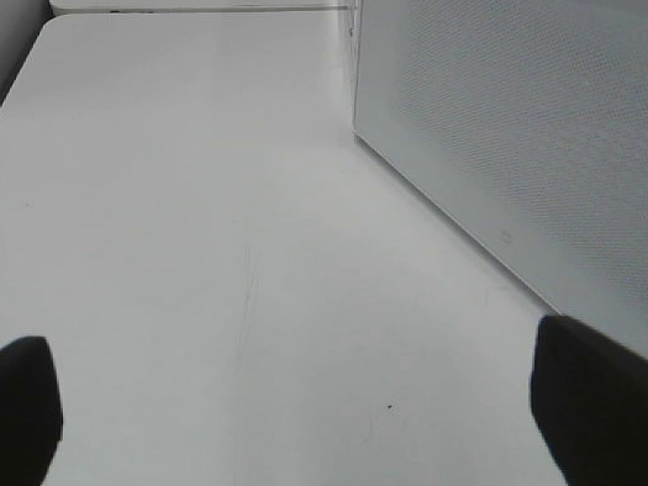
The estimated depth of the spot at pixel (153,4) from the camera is 721 mm.
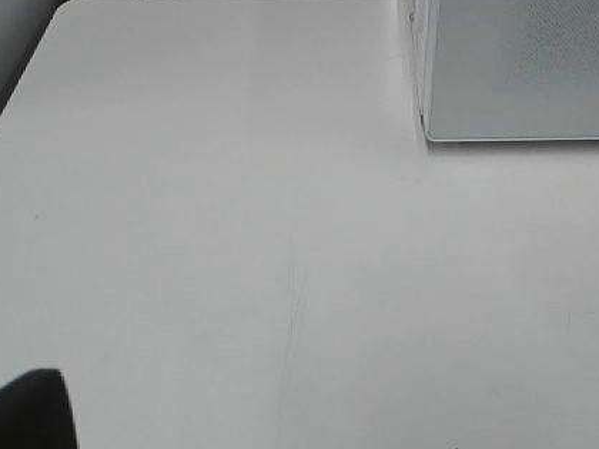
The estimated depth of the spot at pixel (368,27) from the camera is 655 mm.
